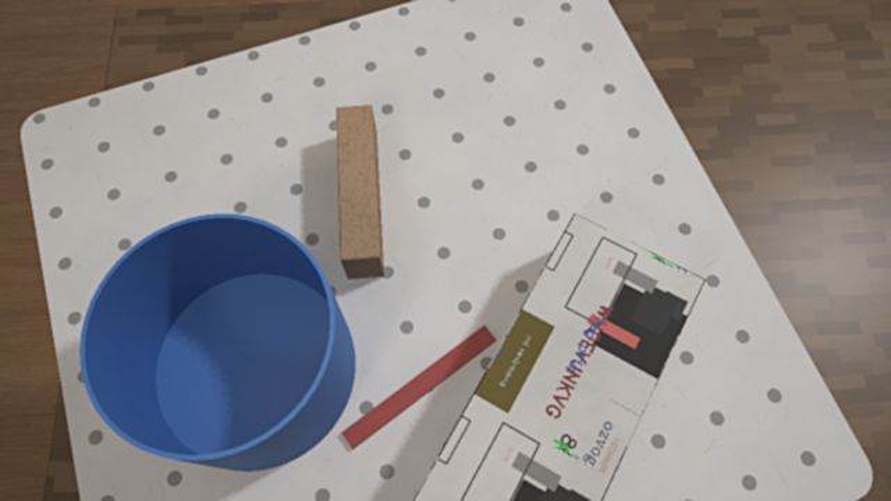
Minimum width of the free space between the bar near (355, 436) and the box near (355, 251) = 6 cm
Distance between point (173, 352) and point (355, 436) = 12 cm
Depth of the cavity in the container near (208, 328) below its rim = 8 cm
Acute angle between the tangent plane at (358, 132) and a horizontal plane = 0°
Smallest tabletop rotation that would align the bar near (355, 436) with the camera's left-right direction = 37°
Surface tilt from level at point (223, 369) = 0°
